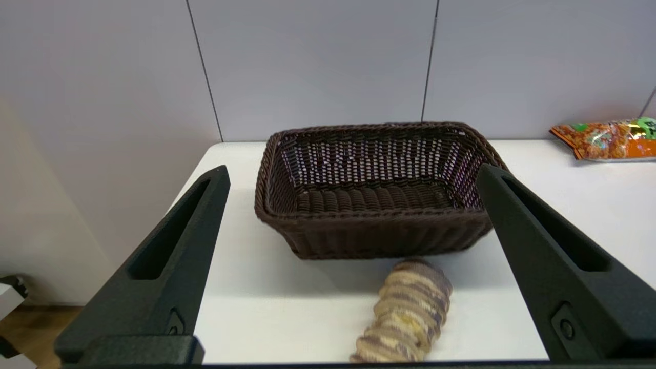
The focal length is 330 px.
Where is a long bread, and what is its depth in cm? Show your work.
Pixel: (407, 313)
Endpoints: (375, 305), (440, 335)
Span in the image = sqrt((440 - 375)^2 + (335 - 305)^2) = 72 px
True span: about 6.7 cm
Distance = focal length * true span / span in the image = 330 * 6.7 / 72 = 30.7 cm
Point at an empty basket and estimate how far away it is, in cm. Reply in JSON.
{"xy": [380, 236], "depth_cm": 37.5}
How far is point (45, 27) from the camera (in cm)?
55.2
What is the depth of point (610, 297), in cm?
6.7
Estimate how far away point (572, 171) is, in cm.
56.2
